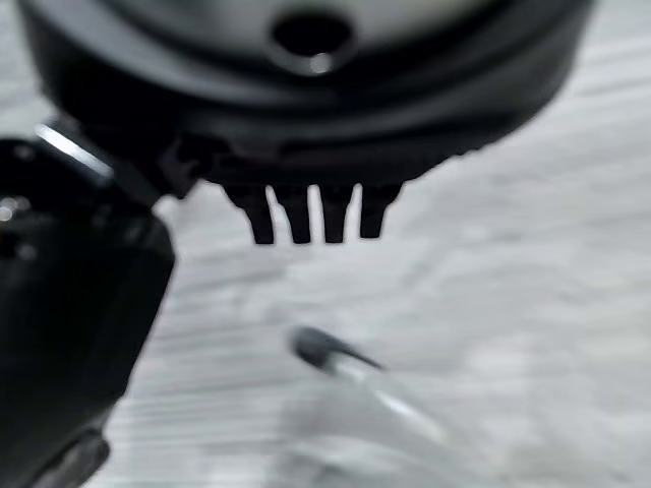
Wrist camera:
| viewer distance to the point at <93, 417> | 3.4 inches. |
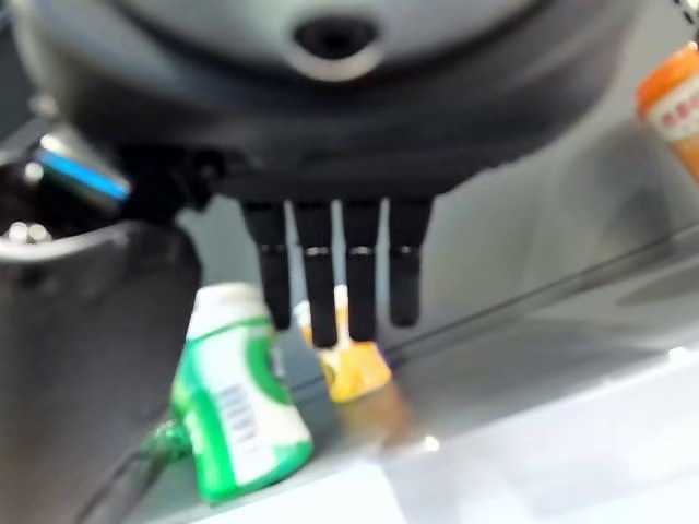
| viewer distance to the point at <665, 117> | 9.7 inches. |
